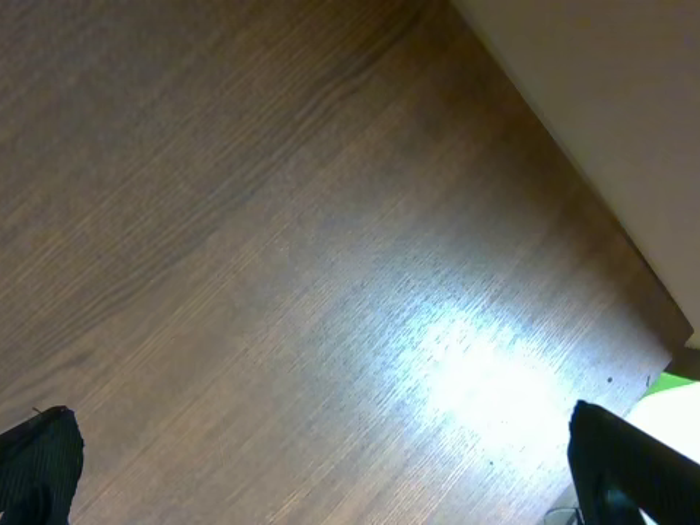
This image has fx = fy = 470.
How far into the scene is the spot at [629, 140], counting from the camera? Answer: 14.3 in.
How far into the scene is the spot at [327, 341], counting from the camera? Answer: 14.3 in.
How far into the scene is the spot at [547, 129], counting from the camera? Answer: 16.3 in.
How far into the scene is the spot at [29, 490], counting from the camera? Answer: 2.7 in.
How far into the scene is the spot at [535, 134], counting from the camera? Answer: 16.2 in.
